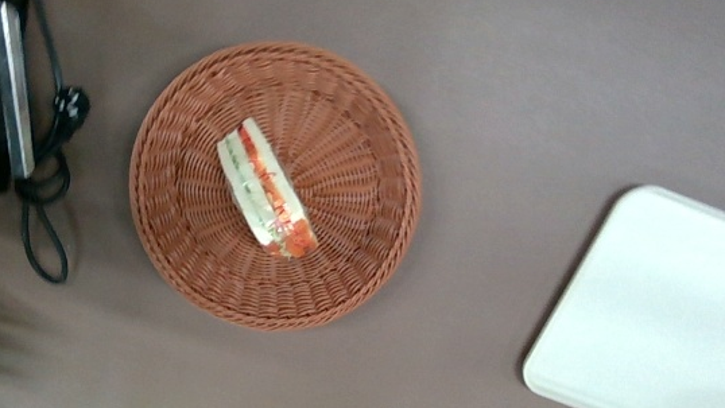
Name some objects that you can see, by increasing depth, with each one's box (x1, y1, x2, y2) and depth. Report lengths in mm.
1. packaged bread: [217, 118, 318, 259]; 460 mm
2. round wicker basket: [129, 42, 420, 330]; 545 mm

